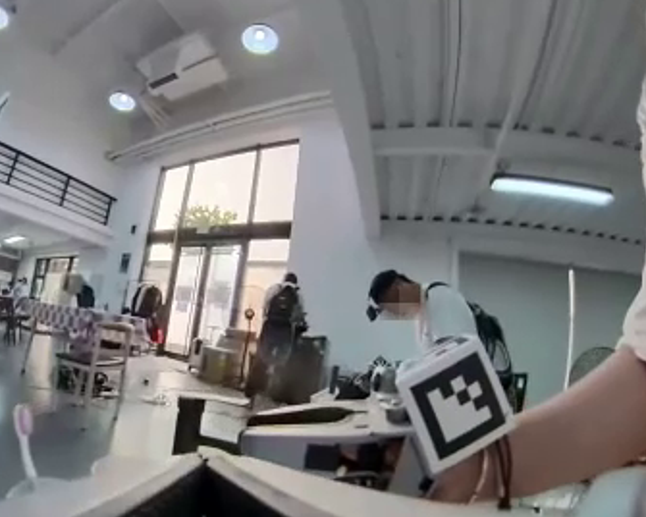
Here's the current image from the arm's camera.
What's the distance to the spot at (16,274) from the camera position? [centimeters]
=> 459.3 centimeters.
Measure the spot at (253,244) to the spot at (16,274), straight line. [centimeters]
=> 626.3 centimeters.
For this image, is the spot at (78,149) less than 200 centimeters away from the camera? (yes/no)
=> No.
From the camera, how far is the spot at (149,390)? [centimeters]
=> 236.1 centimeters.
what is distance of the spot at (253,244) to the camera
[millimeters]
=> 5097 millimeters.
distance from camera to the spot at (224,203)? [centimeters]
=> 540.2 centimeters.
